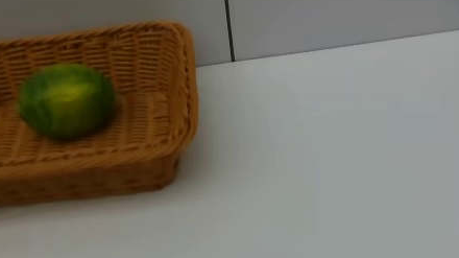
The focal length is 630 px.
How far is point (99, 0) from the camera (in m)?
0.613
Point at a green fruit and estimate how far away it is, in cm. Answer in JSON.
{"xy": [67, 98], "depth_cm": 54.6}
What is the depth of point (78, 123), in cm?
56.1
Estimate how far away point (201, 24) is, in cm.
64.5
